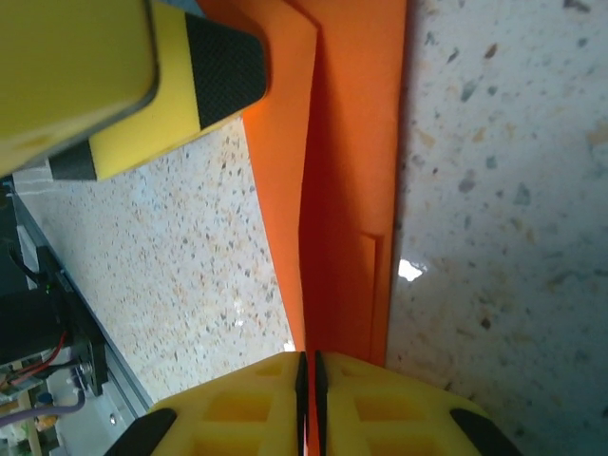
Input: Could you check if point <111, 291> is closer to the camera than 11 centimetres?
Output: no
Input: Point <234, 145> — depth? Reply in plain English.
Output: In this image, the depth of point <234, 145> is roughly 12.2 centimetres.
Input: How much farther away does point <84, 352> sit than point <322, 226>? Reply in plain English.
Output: Relative to the camera, point <84, 352> is deeper than point <322, 226> by 23.8 centimetres.
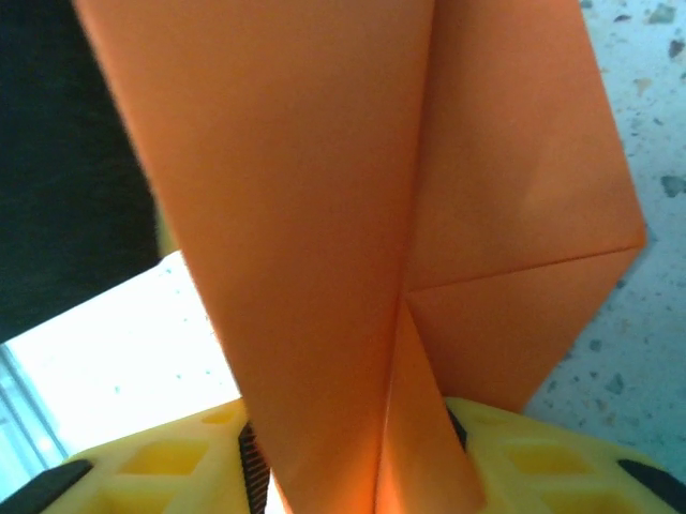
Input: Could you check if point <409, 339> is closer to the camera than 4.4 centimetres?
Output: no
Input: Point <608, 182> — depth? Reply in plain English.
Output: In this image, the depth of point <608, 182> is roughly 7.2 centimetres.
